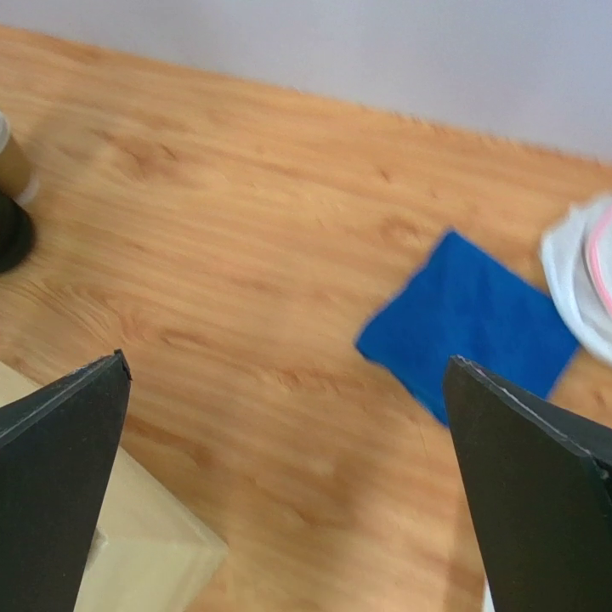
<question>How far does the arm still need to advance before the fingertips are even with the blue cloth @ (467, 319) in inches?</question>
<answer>9.1</answer>
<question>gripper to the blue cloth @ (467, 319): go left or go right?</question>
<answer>right</answer>
